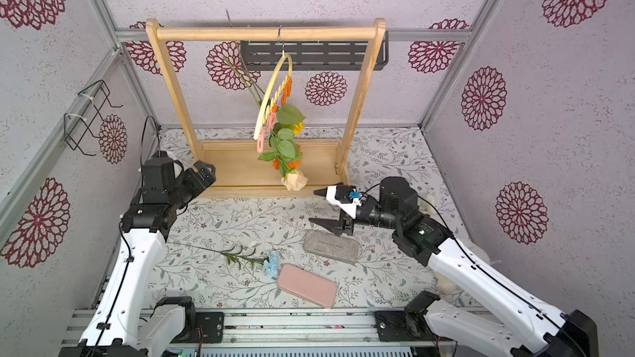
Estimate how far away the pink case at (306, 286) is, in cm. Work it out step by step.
Edge pixels: (276, 274), (337, 297)
Actual size: about 17.8 cm
Size in pixels = sqrt((337 - 276)^2 + (297 - 274)^2) = 65 px
Focal length: about 280 px
Distance from the camera = focal length * actual size / size in pixels = 280 * 17.8 / 65 = 76.7 cm
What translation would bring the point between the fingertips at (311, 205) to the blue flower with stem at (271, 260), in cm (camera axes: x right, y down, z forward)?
-9.8, 18.3, 14.2
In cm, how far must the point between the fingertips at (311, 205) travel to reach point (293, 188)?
14.7
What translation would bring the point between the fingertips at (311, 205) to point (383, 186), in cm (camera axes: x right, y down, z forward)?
13.1, -6.0, -11.8
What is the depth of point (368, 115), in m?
1.253
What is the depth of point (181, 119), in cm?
84.2
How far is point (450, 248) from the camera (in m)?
0.515
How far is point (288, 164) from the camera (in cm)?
83.9
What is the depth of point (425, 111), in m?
1.224
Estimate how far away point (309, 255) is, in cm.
88.1
